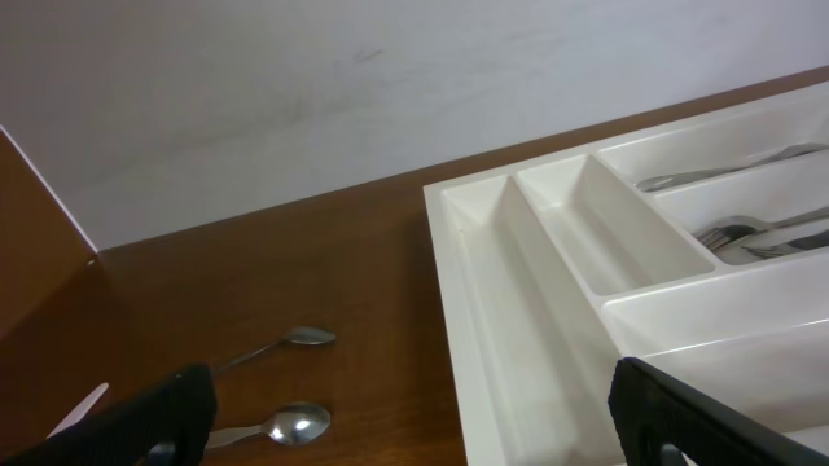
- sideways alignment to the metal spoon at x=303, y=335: left 96 millimetres
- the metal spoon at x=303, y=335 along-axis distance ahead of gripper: 215 millimetres
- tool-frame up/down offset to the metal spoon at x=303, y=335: down 165 millimetres
